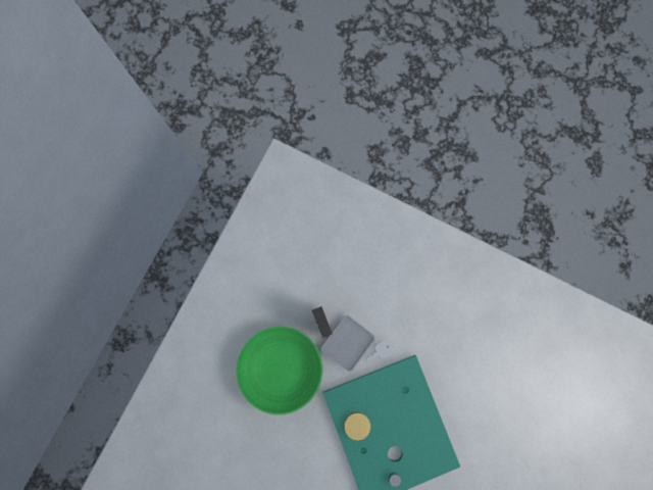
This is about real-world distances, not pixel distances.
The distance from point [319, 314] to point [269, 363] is 130 mm.
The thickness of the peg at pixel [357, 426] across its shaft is 38 mm.
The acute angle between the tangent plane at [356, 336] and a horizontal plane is 0°.
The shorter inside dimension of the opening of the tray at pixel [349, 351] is 54 mm.
